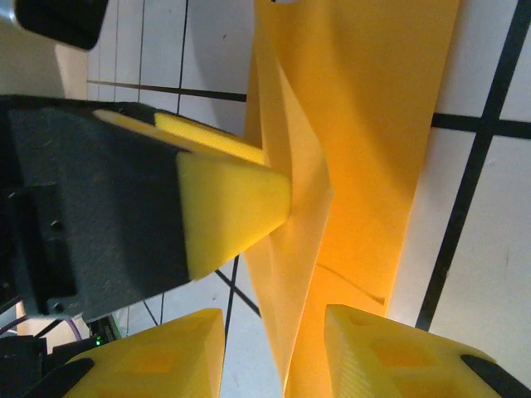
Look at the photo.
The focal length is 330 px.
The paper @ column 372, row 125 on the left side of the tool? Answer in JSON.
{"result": false}
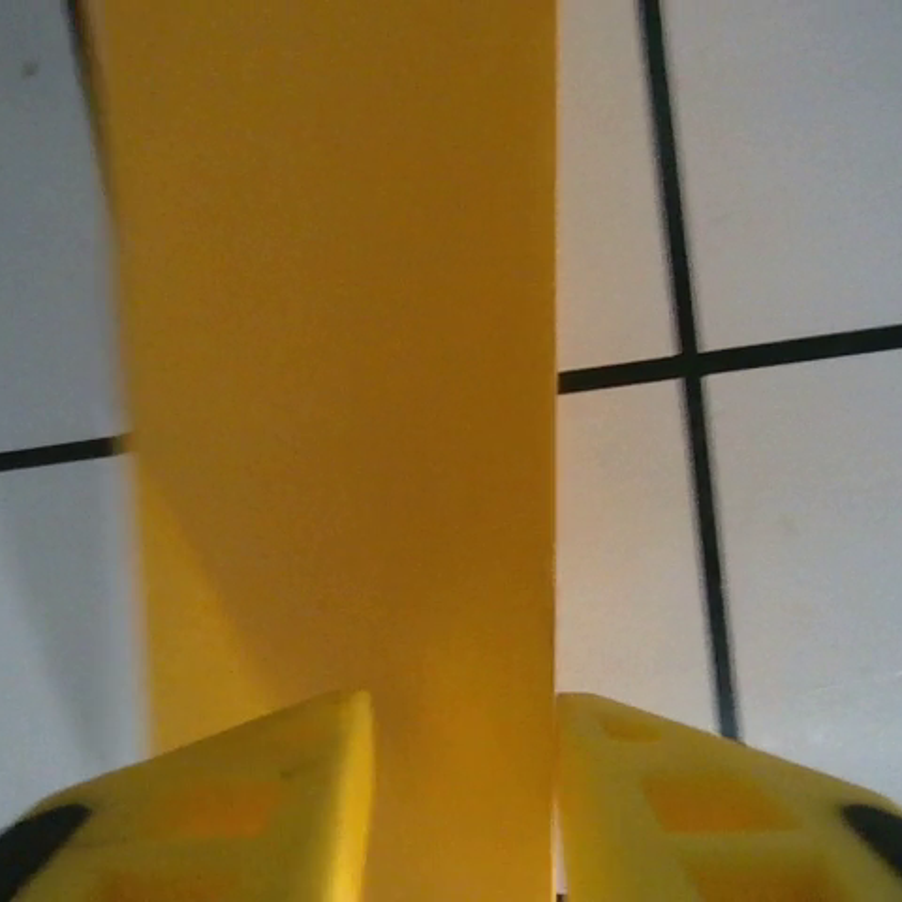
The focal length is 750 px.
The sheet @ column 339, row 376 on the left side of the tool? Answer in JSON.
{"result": true}
